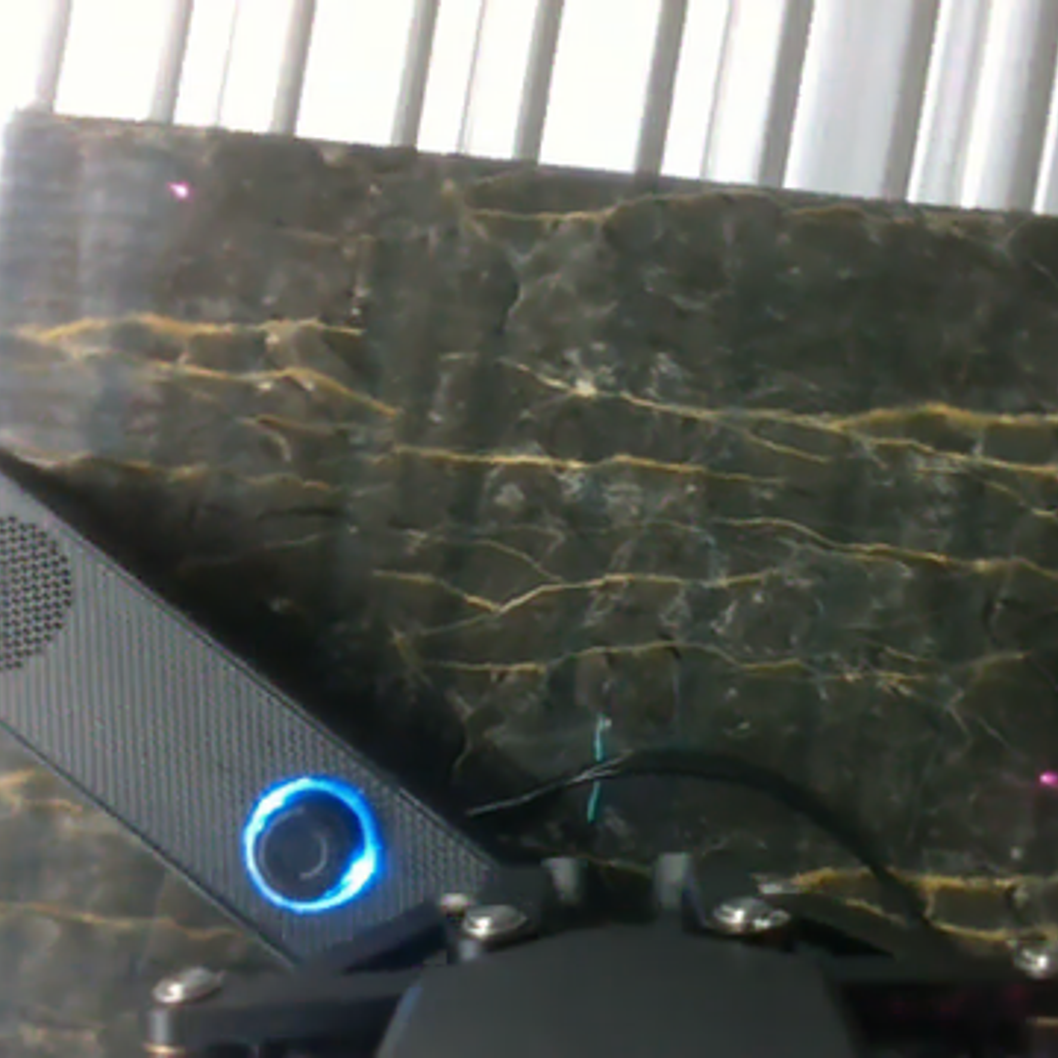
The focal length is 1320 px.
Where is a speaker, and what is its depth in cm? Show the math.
Position in the image: (265, 809)
Edges: (92, 799), (217, 643)
Size in the image = sqrt((217 - 92)**2 + (799 - 643)**2) = 200 px
Physical size ~ 5.4 cm
Depth = focal length * physical size / size in the image = 1320 * 5.4 / 200 = 35.6 cm
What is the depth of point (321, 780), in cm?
37.0
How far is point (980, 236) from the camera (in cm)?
42.5
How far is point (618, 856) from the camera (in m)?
0.42
